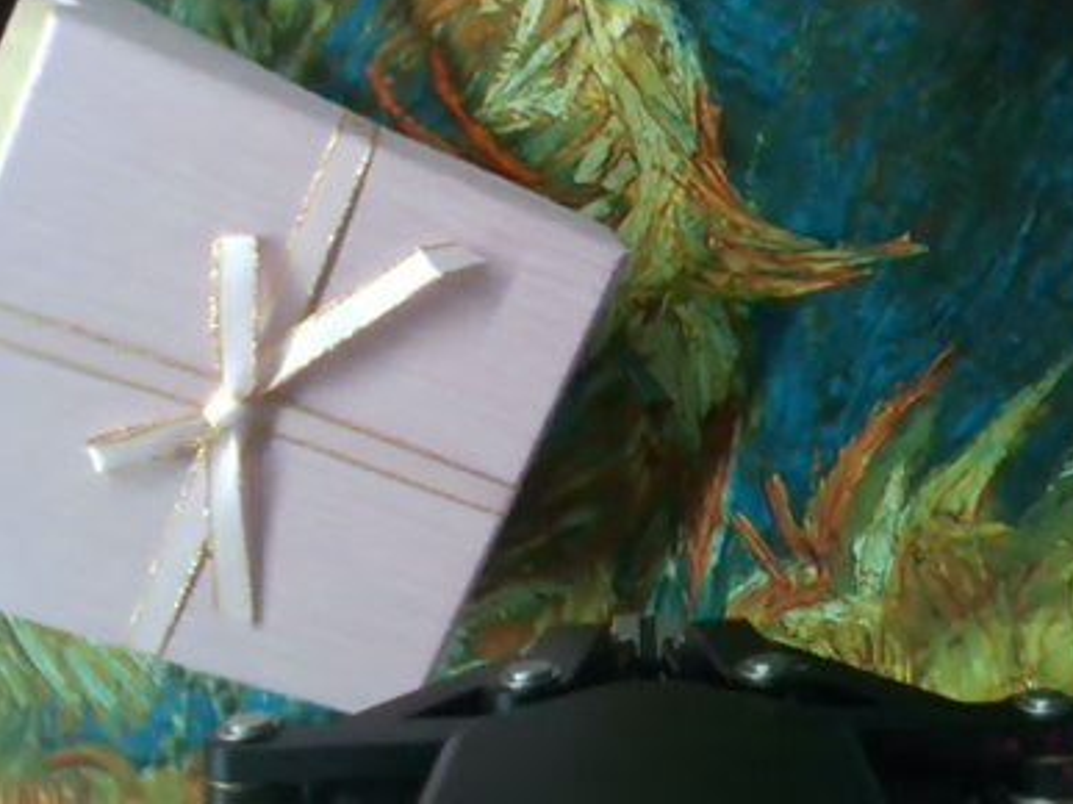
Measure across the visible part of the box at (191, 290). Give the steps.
True size ≈ 15.2 cm
Edges: (44, 623), (284, 83)
Size in the image = √((284 − 44)² + (623 − 83)²) = 591 px
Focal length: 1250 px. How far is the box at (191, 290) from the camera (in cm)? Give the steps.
Distance = focal length × true size / size in the image = 1250 × 15.2 / 591 = 32.1 cm
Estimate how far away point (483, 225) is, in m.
0.32
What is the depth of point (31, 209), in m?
0.30
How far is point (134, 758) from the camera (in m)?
0.42
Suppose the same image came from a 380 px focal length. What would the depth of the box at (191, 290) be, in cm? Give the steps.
Distance = focal length × true size / size in the image = 380 × 15.2 / 591 = 9.8 cm
